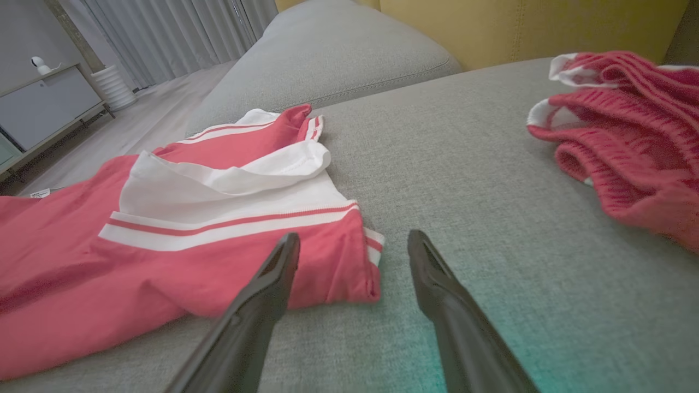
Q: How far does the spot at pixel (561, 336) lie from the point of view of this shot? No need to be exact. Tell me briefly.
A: Approximately 93mm.
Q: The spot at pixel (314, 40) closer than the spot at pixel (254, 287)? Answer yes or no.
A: no
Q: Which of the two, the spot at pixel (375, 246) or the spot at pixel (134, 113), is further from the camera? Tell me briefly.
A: The farther one is the spot at pixel (134, 113).
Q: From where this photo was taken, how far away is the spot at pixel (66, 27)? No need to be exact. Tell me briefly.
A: That's 2217mm.
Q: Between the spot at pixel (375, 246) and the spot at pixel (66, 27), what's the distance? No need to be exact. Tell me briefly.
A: The distance is about 3717mm.
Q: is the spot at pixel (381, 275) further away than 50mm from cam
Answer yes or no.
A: yes
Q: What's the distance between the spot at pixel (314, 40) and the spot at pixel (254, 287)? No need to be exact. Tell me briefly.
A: Around 755mm, point to point.
